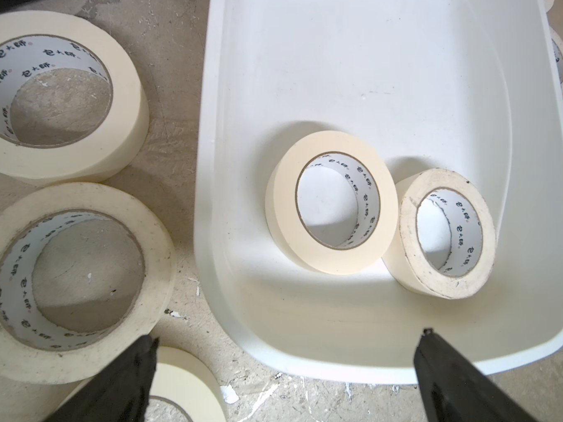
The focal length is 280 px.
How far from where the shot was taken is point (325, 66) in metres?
0.294

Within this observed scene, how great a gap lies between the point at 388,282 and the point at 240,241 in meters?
0.150

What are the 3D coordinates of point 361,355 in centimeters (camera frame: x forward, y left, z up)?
(18.3, -5.2, -8.7)

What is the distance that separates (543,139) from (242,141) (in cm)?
29.5

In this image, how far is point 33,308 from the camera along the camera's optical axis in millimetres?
203

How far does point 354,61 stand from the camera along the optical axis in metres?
0.305

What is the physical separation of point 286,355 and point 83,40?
0.247 metres

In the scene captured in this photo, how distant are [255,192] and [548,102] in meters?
0.299

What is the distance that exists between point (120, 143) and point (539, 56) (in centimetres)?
40.1

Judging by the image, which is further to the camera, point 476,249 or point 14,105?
point 476,249

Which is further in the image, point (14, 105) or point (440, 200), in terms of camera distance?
point (440, 200)

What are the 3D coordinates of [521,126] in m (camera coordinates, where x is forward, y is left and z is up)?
(0.281, -0.255, 0.085)

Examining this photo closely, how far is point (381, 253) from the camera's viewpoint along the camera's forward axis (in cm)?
23.8

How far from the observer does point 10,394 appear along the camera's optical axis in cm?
19.9

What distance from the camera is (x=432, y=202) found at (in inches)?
11.97

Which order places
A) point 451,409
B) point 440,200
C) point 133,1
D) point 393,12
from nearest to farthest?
point 451,409
point 133,1
point 440,200
point 393,12

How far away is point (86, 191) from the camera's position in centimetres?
19.2

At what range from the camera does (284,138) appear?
0.885 ft

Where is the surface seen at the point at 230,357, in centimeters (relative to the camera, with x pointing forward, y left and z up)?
(23.6, 4.1, -11.1)

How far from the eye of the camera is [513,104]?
288mm

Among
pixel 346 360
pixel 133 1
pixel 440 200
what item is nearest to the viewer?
pixel 346 360

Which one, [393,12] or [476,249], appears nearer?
[476,249]

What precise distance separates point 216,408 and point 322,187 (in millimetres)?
184
